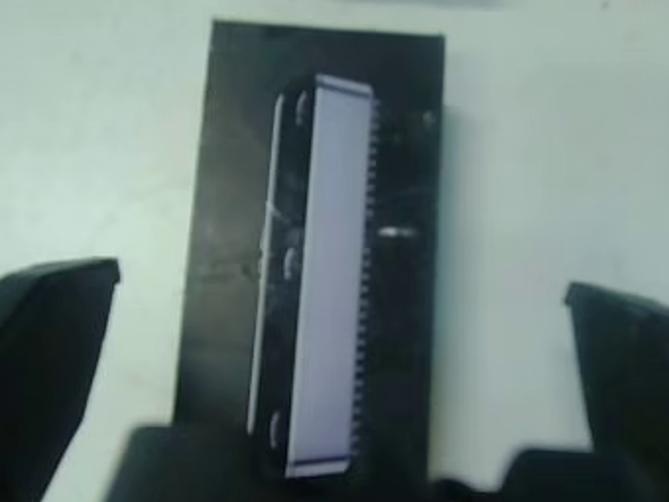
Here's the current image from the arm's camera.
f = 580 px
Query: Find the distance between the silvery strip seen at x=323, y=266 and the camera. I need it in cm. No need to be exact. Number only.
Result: 12
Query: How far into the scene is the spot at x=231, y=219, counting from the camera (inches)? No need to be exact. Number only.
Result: 5
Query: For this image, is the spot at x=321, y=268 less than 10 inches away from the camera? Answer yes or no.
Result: yes
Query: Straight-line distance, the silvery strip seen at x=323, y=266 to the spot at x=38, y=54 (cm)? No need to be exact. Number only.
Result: 11
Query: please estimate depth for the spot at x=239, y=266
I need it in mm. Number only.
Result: 124
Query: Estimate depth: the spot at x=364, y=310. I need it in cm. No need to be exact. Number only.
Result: 12
